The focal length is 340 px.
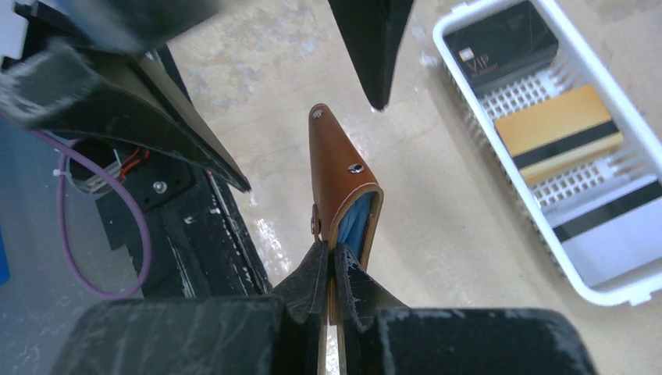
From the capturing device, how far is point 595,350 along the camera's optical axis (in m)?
0.267

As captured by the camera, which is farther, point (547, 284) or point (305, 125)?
point (305, 125)

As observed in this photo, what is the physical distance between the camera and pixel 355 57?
183 mm

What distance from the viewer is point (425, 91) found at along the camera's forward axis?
0.342 meters

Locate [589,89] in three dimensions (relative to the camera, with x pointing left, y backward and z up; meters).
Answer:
(-0.210, -0.279, 0.086)

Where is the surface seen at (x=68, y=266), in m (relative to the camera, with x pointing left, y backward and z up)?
(0.297, -0.370, -0.082)

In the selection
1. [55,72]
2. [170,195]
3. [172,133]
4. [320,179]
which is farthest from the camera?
[170,195]

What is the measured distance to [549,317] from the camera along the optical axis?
3.3 centimetres

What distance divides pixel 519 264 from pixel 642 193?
0.102 meters

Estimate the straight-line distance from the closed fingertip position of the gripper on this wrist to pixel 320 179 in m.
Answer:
0.033

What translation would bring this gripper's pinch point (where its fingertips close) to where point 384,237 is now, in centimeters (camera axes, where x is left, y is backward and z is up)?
(-4.6, -17.1, -1.6)

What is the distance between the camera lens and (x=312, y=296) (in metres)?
0.083

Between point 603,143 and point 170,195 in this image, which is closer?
point 603,143

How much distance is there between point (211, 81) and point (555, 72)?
0.363m

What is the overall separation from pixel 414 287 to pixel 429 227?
5.6 cm

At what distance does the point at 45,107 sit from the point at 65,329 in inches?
15.03

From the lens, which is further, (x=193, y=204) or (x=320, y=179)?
(x=193, y=204)

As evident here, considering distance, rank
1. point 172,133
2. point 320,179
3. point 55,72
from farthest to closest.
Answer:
point 320,179
point 172,133
point 55,72

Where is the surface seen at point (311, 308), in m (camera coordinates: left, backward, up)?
(0.006, -0.075, -0.026)

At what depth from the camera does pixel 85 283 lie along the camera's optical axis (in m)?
0.357

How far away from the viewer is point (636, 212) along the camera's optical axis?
25.0 centimetres

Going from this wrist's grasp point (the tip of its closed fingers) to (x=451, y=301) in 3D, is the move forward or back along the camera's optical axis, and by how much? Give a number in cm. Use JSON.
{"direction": "forward", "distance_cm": 14.7}

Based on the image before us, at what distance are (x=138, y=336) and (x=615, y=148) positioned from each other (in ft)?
1.147

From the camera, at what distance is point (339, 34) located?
0.377 meters

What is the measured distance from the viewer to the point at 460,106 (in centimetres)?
33.2

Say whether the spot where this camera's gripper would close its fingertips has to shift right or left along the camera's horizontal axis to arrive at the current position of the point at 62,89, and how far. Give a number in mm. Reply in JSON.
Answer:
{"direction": "left", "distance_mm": 66}

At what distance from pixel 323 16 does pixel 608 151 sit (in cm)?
31.1
